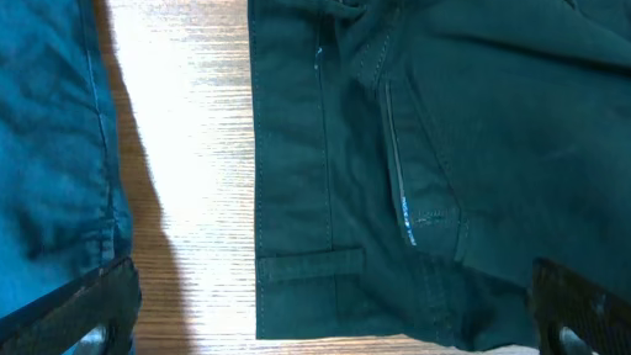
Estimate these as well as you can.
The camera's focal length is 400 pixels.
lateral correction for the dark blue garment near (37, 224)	Left.
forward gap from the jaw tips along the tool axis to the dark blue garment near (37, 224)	2.3 in.
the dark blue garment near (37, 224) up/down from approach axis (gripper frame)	Down 1.3 in.
